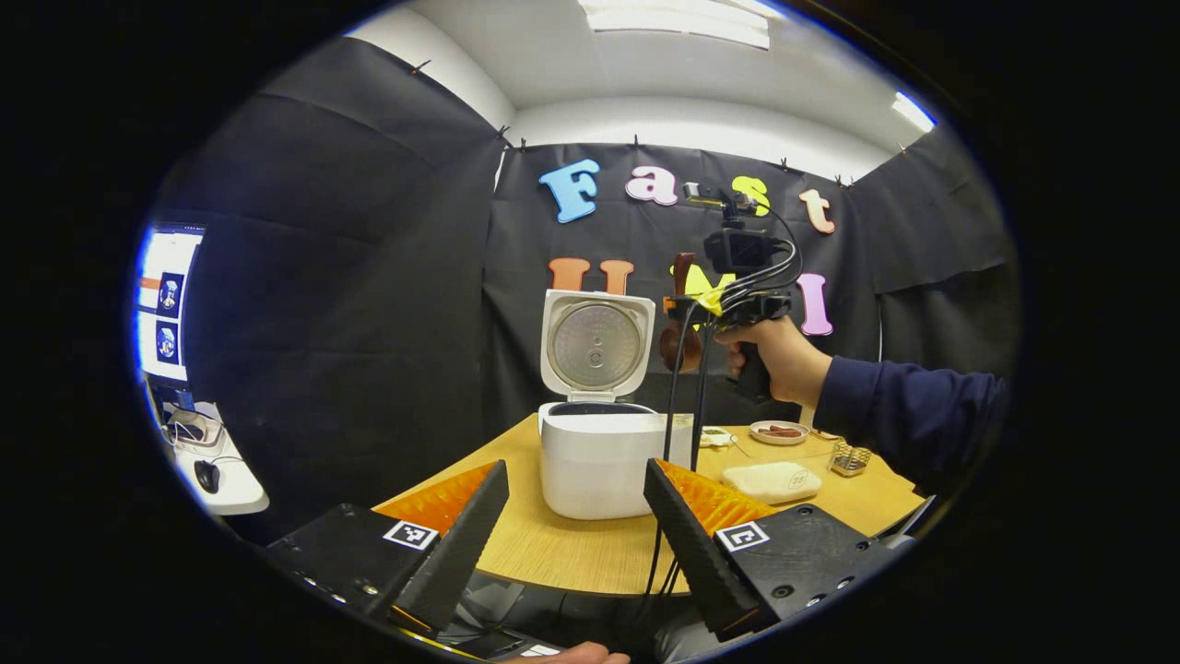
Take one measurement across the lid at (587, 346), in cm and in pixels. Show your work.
True span ≈ 21.9 cm
Opposite edges: (541, 343), (648, 350)
Span in the image = √((648 - 541)² + (350 - 343)²) = 107 px
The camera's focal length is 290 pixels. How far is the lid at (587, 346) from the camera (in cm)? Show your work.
Depth = focal length · true span / span in the image = 290 · 21.9 / 107 = 59.4 cm
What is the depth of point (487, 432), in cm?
104.4
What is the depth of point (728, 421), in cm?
95.2
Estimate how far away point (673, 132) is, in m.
1.087
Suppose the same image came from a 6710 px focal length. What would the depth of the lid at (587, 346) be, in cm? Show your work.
Depth = focal length · true span / span in the image = 6710 · 21.9 / 107 = 1373.4 cm
